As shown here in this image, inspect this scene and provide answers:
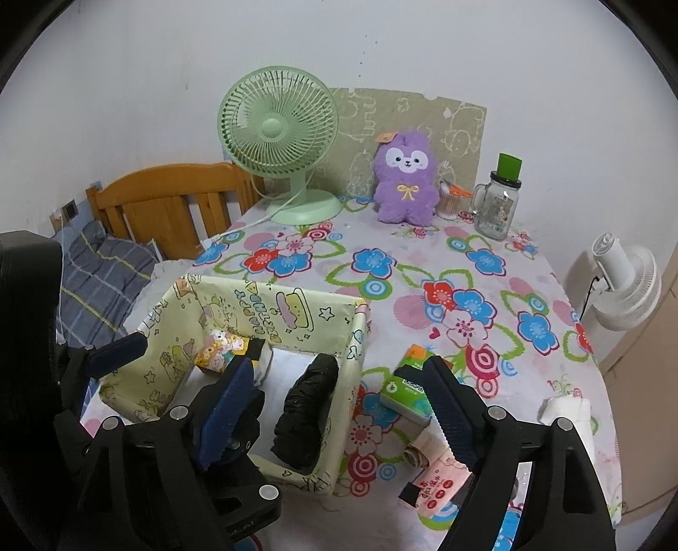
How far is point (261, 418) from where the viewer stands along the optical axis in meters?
0.223

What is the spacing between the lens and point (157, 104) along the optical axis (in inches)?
20.14

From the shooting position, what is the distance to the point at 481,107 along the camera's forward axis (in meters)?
0.425

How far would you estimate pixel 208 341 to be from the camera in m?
0.261

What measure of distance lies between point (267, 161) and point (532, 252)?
0.580 metres

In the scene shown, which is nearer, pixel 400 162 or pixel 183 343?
pixel 183 343

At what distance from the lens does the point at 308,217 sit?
52.6 cm

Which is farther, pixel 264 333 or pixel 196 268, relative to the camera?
pixel 196 268

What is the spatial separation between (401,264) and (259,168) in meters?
0.309

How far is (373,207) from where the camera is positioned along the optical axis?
0.595 m

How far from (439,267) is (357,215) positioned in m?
0.230

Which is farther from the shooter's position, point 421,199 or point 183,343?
point 421,199

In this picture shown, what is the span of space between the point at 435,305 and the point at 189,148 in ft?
2.566

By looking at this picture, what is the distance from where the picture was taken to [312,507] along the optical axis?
0.165 meters

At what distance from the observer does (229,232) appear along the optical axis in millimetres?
508

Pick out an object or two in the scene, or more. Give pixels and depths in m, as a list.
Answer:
- green tissue pack [405, 388]: 0.229 m
- counter [424, 263]: 0.422 m

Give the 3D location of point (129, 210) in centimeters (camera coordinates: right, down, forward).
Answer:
(-83.2, -32.3, 76.6)

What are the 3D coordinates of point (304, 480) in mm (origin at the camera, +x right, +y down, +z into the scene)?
(-17, 100, 111)
